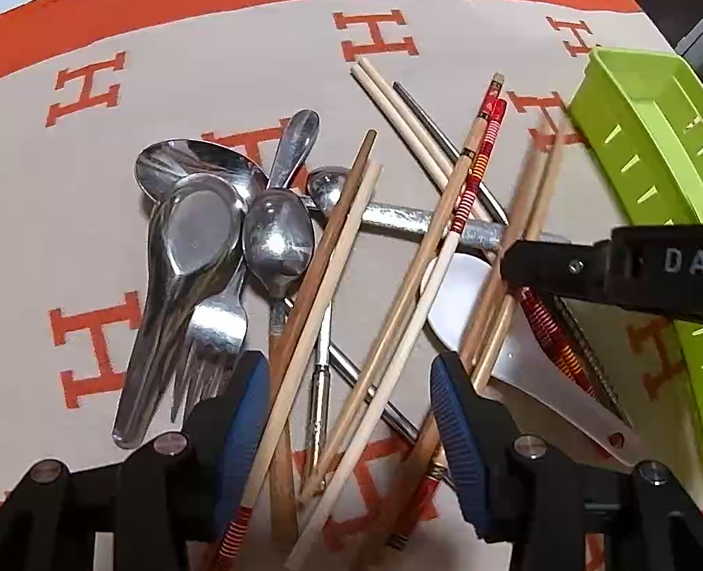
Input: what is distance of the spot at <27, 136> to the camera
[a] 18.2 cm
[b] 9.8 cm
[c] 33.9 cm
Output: [a]
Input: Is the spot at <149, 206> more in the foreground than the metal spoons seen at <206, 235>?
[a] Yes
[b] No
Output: [b]
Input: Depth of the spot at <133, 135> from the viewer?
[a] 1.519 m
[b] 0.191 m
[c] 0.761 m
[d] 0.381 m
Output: [b]
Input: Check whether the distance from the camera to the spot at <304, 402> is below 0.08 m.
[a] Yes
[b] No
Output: [b]
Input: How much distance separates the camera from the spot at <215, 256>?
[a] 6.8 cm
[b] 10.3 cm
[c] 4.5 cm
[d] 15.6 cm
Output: [d]
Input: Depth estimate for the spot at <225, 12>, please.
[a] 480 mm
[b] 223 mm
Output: [b]
